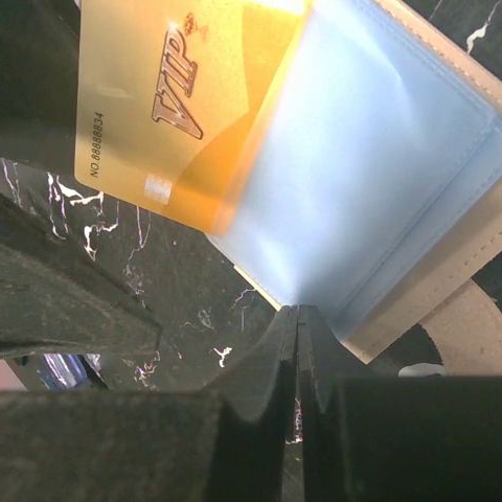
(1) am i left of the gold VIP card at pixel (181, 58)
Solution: no
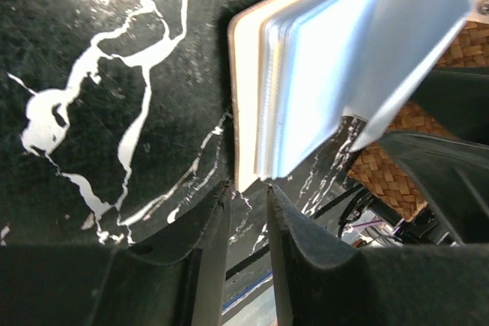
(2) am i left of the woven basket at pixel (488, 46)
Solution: yes
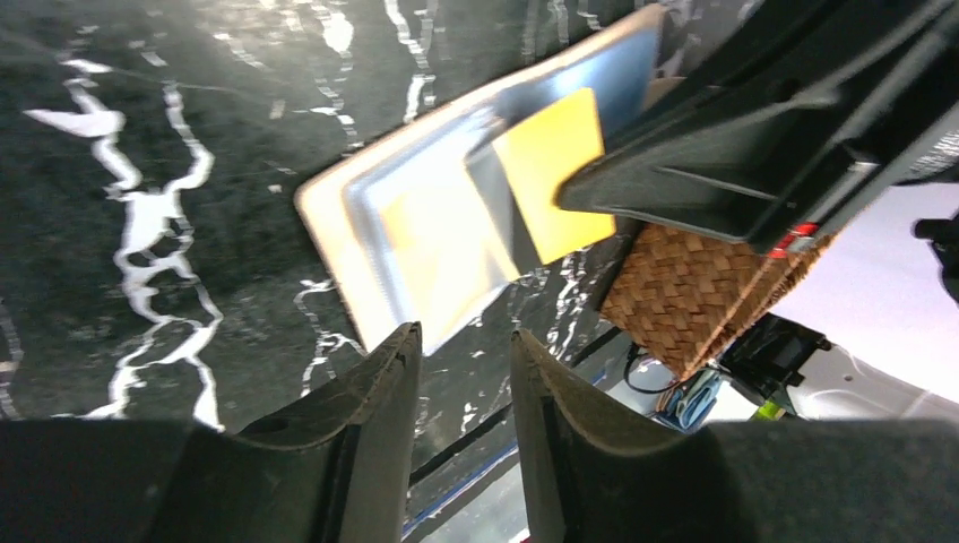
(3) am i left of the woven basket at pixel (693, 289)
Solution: yes
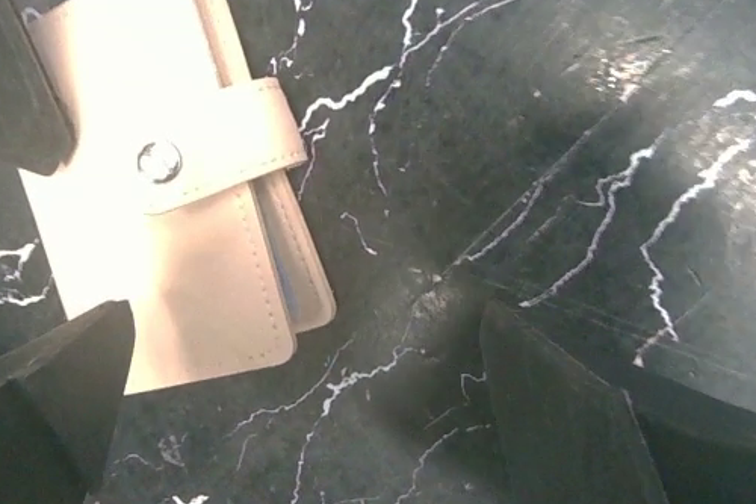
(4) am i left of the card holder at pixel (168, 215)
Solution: no
